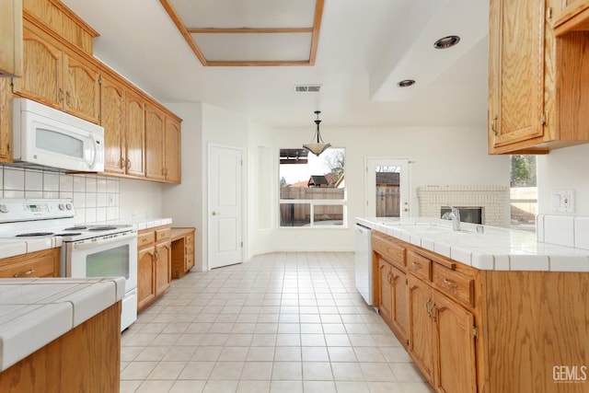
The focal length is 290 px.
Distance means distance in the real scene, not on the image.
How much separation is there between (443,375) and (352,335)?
0.97 metres

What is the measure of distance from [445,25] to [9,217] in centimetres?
328

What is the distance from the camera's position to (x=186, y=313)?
2.87 meters

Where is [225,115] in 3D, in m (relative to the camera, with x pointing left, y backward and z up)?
(1.14, -4.83, 1.34)

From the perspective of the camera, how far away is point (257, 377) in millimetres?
1856

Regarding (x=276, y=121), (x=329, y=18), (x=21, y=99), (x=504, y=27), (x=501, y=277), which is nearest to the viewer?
(x=501, y=277)

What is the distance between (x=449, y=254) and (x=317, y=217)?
190 inches

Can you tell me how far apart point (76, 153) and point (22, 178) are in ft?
1.33

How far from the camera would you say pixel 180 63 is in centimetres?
318

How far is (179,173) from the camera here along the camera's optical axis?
4.46m

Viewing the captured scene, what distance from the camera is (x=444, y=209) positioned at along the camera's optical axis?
6184mm

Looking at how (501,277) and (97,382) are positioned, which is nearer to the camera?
(97,382)

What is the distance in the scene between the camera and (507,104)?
145 cm

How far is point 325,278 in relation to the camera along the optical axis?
4078 mm

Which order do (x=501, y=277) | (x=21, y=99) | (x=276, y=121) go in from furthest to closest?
(x=276, y=121)
(x=21, y=99)
(x=501, y=277)

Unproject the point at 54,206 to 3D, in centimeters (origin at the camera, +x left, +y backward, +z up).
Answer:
(202, -245, -9)

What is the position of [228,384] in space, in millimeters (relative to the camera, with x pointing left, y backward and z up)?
(405, -1791, -1154)

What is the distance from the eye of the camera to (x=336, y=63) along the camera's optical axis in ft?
10.4

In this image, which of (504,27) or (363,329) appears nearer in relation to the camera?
(504,27)

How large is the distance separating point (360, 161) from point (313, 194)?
121 centimetres

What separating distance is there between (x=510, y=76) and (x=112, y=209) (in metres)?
3.77

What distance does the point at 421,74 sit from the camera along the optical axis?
2805mm
